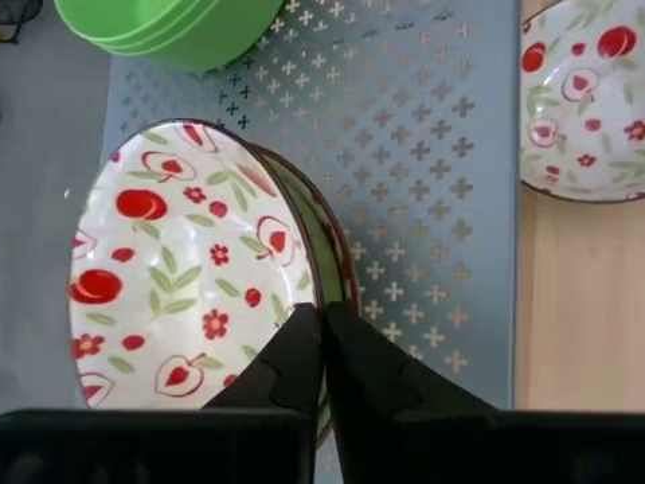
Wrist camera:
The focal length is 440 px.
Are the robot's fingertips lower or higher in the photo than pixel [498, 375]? In the photo, the robot's fingertips appear higher than pixel [498, 375].
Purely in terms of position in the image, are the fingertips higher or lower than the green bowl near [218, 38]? In the image, the fingertips appear lower than the green bowl near [218, 38].
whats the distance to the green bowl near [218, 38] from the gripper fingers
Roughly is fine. The gap is 16 cm.
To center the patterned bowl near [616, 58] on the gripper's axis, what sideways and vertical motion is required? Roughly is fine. Go 19 cm right and 7 cm up.
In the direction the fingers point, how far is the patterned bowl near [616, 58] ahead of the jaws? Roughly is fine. Close to 19 cm.
